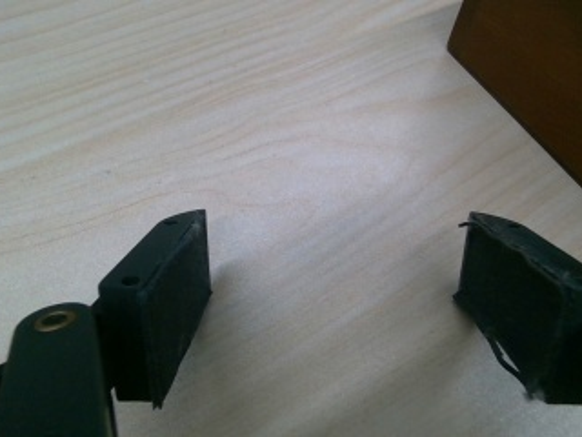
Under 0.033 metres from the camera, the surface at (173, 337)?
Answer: No
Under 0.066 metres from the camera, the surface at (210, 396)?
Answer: No
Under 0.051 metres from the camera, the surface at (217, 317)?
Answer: No
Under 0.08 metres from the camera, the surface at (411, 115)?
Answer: No
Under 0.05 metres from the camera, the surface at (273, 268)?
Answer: No
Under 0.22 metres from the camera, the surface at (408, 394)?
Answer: Yes
